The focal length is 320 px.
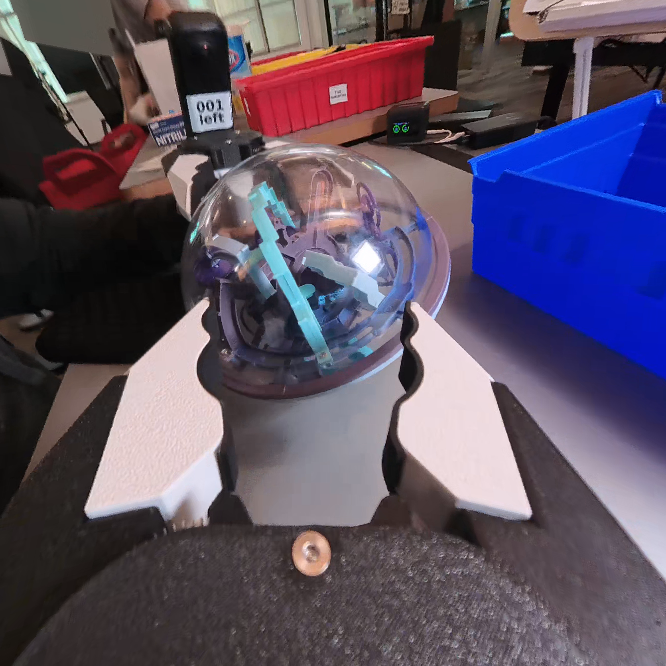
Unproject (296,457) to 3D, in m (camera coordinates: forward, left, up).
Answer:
(0.208, 0.025, -0.080)

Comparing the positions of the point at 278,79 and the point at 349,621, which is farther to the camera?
the point at 278,79

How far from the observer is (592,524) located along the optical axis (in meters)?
0.061

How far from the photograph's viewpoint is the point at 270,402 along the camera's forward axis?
24.2 cm

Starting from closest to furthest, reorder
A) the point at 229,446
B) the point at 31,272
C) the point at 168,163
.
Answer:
the point at 229,446 < the point at 168,163 < the point at 31,272

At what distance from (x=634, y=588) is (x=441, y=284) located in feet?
0.394

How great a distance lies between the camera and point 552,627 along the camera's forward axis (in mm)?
45

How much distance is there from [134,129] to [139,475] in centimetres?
153.3

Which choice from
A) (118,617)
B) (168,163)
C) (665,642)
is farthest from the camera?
(168,163)

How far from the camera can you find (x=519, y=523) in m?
0.060

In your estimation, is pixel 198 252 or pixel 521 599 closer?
pixel 521 599

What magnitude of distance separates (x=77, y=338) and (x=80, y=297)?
9.1 cm

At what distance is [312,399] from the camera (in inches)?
9.39

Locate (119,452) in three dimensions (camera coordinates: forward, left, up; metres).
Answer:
(0.066, 0.046, -0.025)

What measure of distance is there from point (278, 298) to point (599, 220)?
0.638 feet

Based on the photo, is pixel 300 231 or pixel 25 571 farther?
pixel 300 231

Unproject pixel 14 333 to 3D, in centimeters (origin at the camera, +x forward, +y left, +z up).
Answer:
(150.7, 160.3, -0.4)

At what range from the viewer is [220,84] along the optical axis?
0.267 meters

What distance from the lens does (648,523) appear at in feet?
0.533

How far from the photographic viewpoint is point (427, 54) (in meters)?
2.717

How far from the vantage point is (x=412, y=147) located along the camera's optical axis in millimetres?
623

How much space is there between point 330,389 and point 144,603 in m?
0.107

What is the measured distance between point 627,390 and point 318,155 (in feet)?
0.761
